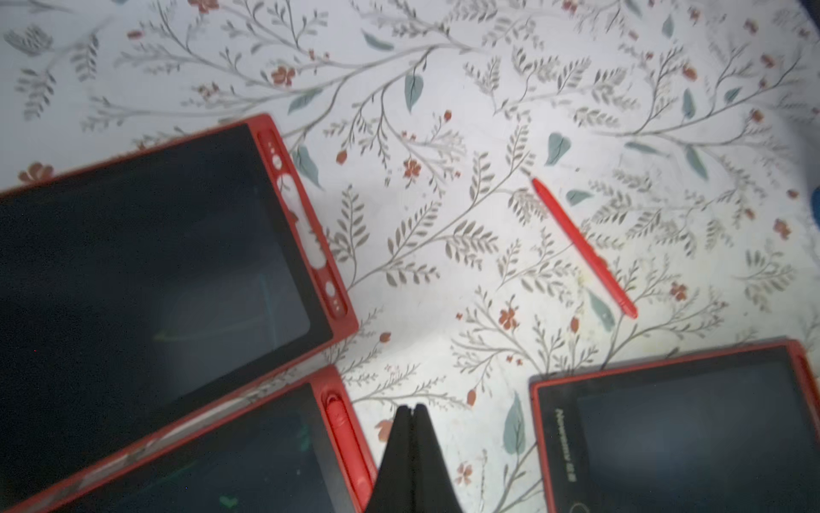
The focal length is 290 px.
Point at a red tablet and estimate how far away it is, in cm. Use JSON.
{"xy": [172, 287], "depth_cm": 15.5}
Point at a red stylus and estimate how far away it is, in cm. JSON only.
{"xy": [596, 262], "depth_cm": 20.1}
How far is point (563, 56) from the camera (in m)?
0.245
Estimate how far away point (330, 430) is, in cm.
15.0
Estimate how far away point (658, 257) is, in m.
0.214
